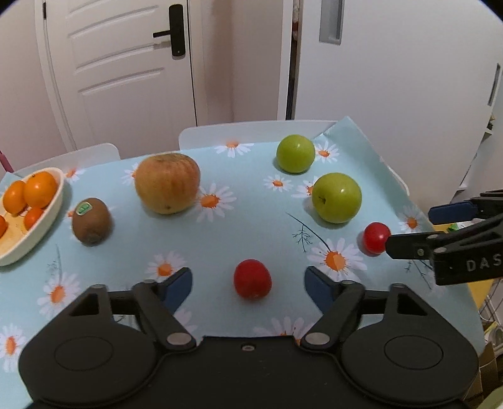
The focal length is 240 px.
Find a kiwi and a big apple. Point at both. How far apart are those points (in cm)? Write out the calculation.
Kiwi: at (91, 221), depth ≈ 21.0 cm
Big apple: at (167, 183), depth ≈ 22.0 cm
Offset across the image ≈ 9.5 cm
Depth offset = 22.0 - 21.0 = 1.0 cm
Straight-line distance = √(offset across the image² + depth offset²) = √(9.5² + 1.0²) = 9.6 cm
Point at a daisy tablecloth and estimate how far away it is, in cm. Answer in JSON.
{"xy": [251, 233], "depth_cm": 24.4}
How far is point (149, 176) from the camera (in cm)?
21.9
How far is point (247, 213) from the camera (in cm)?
26.5
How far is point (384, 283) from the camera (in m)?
0.196
